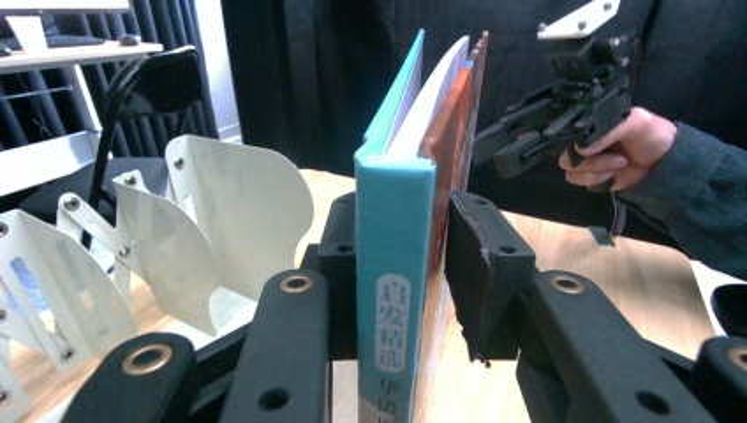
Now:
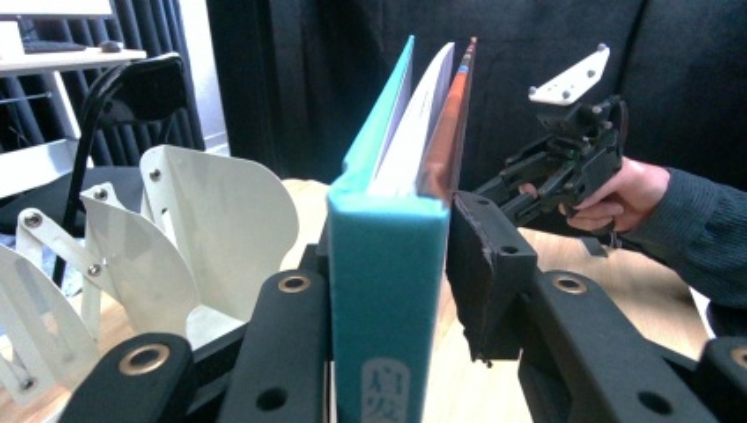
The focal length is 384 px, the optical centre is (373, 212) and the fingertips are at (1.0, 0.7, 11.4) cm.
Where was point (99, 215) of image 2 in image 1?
[129, 200]
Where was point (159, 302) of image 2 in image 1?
[183, 283]
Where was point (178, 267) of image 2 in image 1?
[201, 249]
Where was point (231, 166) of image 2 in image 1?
[250, 155]
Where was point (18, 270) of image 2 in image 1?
[59, 250]
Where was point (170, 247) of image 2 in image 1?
[194, 231]
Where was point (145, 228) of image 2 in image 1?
[171, 212]
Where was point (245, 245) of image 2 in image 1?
[263, 231]
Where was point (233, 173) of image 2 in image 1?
[252, 162]
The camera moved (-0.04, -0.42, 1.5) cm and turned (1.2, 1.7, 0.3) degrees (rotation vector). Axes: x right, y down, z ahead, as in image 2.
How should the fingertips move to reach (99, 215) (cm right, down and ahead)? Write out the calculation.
Same point in image 1: (129, 200)
Lens distortion: small
Without the rotation = (129, 200) rotated by (-1.2, -1.7, -0.3) degrees = (113, 209)
Shift in x = 113 - 99 = 14 px
Pixels from centre = 113 - 373 = -260 px
Depth = (focal length · move right - pixels from centre · move ahead) / shift = (384 · (-0.04) - (-260) · 1.5) / 14 = (-15.36 - (-390)) / 14 = 374.64 / 14 = 26.8 cm
Right of the camera ≈ -19.4 cm
Down from the camera ≈ 0.3 cm
From the fingertips = (right, down, depth) - fingertips = (-19.4, 0.3, 26.8) - (1.0, 0.7, 11.4) = (-20.4, -0.4, 15.4) cm
Between the fingers? no
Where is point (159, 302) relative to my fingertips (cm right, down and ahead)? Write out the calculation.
Same point in image 1: (183, 283)
Lens distortion: small
Without the rotation = (183, 283) rotated by (-1.2, -1.7, -0.3) degrees = (168, 294)
Shift in x = 168 - 159 = 9 px, too small to triangulate
Depth by eye ≈ 28.9 cm
Right of the camera ≈ -16.3 cm
Down from the camera ≈ 6.8 cm
From the fingertips = (right, down, depth) - fingertips = (-16.3, 6.8, 28.9) - (1.0, 0.7, 11.4) = (-17.3, 6.1, 17.5) cm
Between the fingers? no
